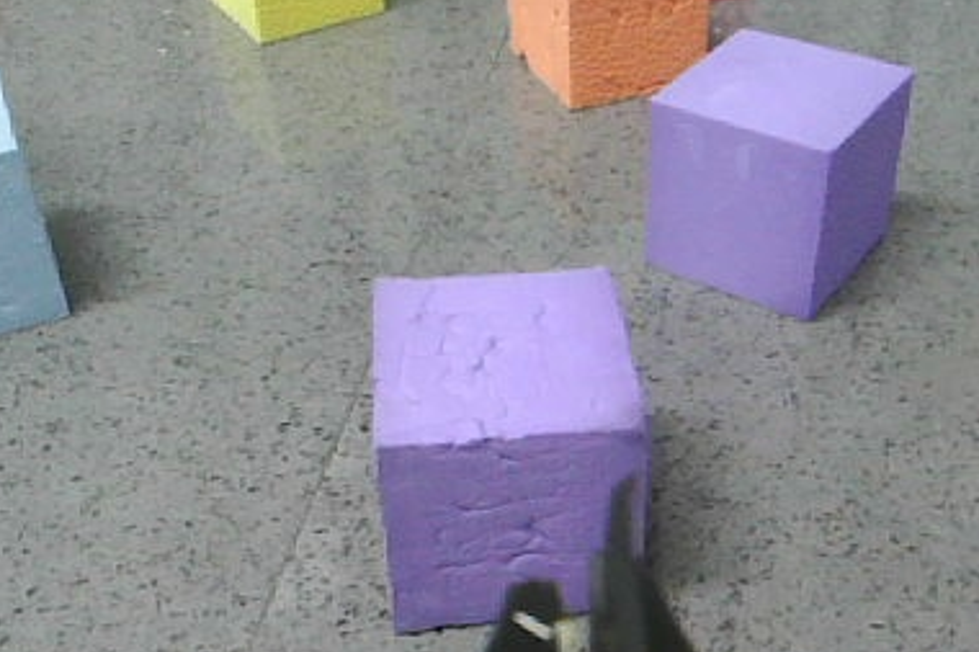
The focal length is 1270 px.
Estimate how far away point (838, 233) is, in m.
0.38
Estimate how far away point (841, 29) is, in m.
0.55
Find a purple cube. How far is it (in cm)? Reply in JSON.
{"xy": [779, 135], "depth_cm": 35.8}
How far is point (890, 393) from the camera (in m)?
0.36
